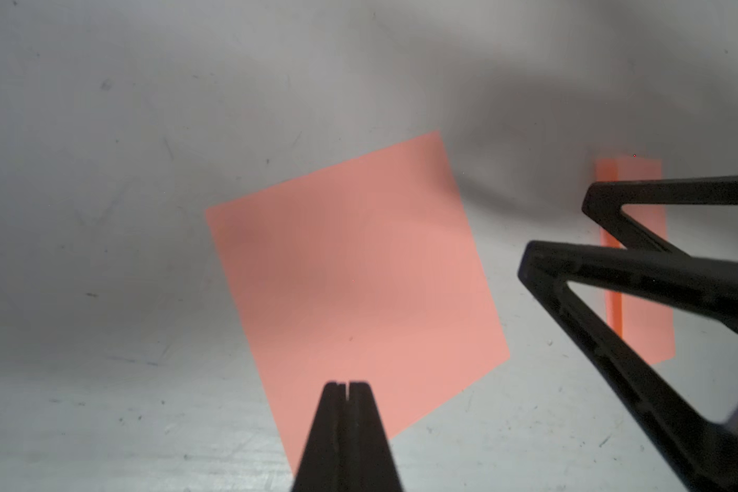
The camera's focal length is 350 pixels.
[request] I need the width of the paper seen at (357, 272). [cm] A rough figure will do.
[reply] 12cm
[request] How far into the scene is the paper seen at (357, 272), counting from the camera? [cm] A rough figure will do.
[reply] 16cm
